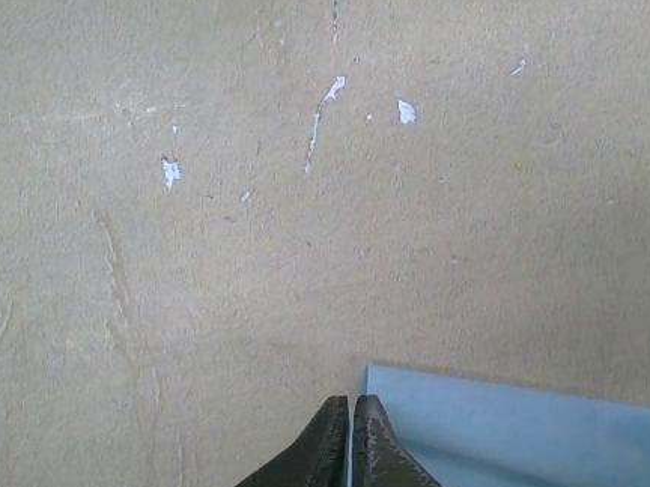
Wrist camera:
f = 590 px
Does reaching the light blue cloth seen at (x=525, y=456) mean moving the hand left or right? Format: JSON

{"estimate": "right"}

